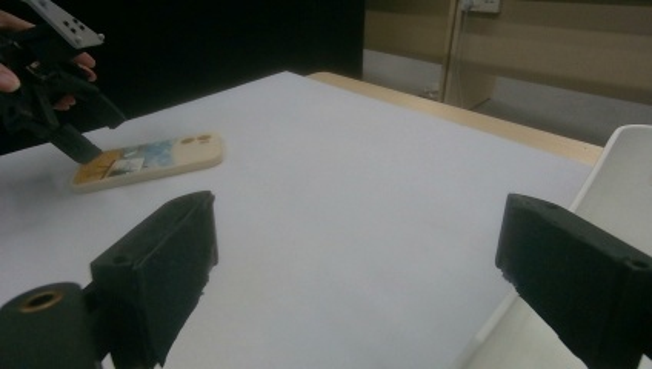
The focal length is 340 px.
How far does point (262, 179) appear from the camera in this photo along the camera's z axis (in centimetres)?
37.1

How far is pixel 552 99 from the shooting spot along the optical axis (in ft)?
6.88

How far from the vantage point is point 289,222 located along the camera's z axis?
1.012ft

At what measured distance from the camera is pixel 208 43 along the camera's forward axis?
98.6 centimetres

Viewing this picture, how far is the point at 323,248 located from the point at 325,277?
0.03 meters

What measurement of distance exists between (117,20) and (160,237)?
3.072 feet

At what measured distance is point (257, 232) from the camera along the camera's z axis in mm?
299

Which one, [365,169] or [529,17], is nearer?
[365,169]

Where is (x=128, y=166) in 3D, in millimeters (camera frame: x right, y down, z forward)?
(-231, -21, 390)

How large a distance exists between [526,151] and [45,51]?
0.51 meters

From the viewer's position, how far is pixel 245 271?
0.26 metres

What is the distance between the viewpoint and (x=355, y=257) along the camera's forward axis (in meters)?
0.27

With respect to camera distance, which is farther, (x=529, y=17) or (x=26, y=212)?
(x=529, y=17)

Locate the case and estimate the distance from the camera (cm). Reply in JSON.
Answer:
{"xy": [151, 163], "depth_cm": 39.3}

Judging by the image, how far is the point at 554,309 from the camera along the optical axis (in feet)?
0.25

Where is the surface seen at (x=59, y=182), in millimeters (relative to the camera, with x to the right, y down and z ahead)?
(-312, -3, 388)

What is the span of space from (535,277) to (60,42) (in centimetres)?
40.5

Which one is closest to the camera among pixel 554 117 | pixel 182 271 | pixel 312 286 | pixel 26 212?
pixel 182 271
